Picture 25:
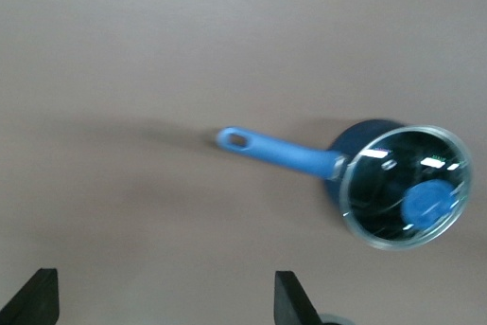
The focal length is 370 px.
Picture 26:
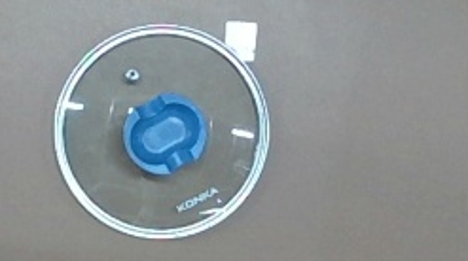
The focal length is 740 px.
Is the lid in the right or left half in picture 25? right
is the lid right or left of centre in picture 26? left
